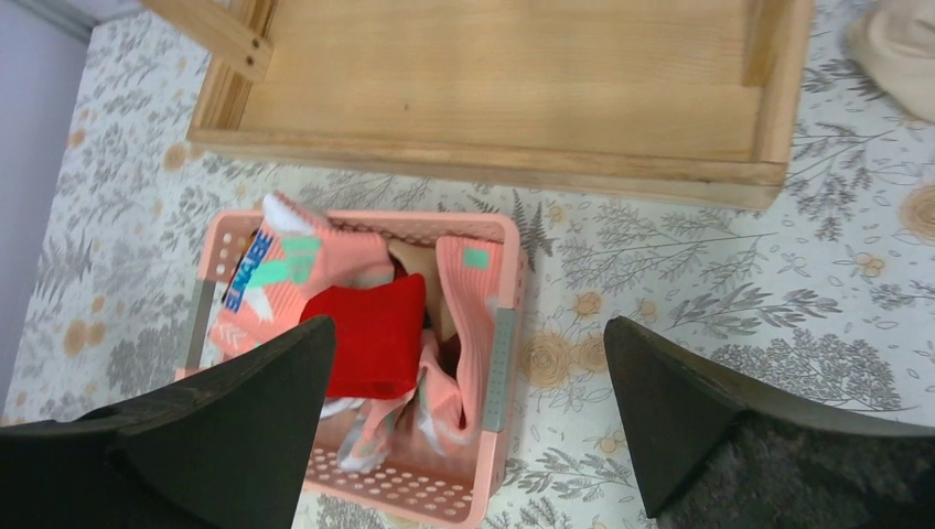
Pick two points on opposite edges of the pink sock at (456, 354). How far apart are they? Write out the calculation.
Actual size ≈ 16.5 cm
Edge pixels: (444, 454), (471, 239)
Apparent size = √((471 - 444)² + (454 - 239)²) = 217 px
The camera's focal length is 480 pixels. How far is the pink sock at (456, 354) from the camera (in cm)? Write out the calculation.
Depth = focal length · actual size / apparent size = 480 · 16.5 / 217 = 36.5 cm
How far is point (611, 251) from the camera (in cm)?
38.2
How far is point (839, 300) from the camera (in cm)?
31.9
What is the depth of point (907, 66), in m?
0.301
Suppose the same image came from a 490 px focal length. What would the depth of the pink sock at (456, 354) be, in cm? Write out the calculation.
Depth = focal length · actual size / apparent size = 490 · 16.5 / 217 = 37.3 cm
